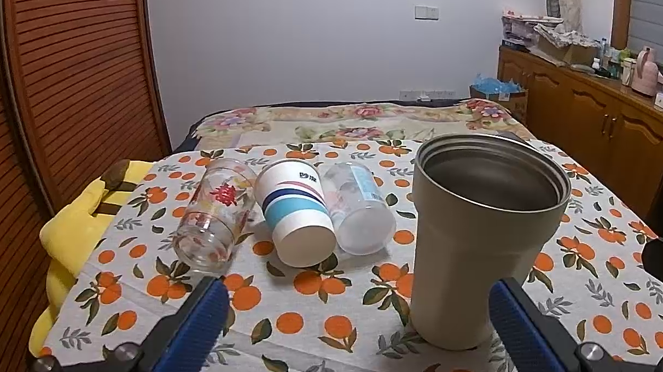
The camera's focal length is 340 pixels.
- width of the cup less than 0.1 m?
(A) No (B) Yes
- B
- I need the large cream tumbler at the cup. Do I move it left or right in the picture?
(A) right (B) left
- B
